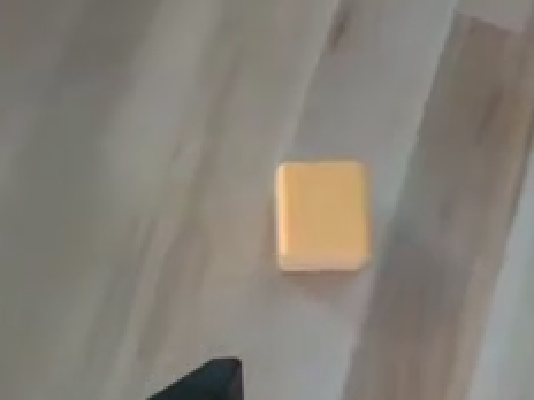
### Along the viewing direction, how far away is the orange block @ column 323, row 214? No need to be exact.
24cm.

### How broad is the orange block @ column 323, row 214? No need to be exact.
About 3cm.

